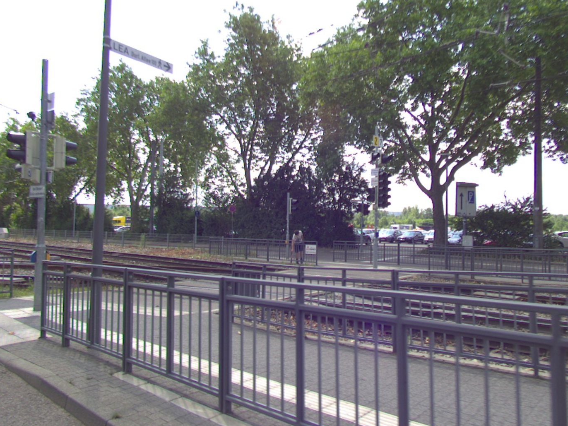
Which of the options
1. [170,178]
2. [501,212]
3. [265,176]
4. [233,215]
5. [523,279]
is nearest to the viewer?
[523,279]

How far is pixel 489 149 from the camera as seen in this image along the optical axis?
2980 centimetres

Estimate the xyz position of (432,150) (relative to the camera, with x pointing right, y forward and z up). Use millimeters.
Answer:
(9404, 25829, 3832)

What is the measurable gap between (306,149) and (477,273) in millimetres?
28673

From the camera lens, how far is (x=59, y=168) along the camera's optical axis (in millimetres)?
61081

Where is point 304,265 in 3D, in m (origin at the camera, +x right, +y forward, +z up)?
(0.68, 13.80, -1.70)

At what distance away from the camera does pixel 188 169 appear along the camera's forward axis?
171 ft

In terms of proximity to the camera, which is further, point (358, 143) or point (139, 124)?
point (139, 124)

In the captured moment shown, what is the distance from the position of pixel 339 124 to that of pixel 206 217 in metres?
17.7

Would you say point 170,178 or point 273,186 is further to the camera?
point 170,178

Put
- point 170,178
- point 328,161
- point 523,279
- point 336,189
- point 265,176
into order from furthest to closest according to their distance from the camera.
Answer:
point 170,178, point 265,176, point 336,189, point 328,161, point 523,279

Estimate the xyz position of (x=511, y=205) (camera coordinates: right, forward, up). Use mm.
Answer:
(13069, 23222, 427)

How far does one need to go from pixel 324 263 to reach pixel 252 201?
2201 centimetres

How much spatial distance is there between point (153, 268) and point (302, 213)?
19.8 m

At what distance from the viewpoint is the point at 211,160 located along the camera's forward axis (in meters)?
39.8

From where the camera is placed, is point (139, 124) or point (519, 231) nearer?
point (519, 231)

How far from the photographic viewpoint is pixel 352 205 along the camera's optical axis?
1291 inches

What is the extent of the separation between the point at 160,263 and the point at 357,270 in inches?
280

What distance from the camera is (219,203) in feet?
133

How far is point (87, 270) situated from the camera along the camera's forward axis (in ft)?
40.0

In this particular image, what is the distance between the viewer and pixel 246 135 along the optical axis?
41.4 metres

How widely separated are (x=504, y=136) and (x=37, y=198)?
67327 mm

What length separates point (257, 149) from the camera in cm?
4110
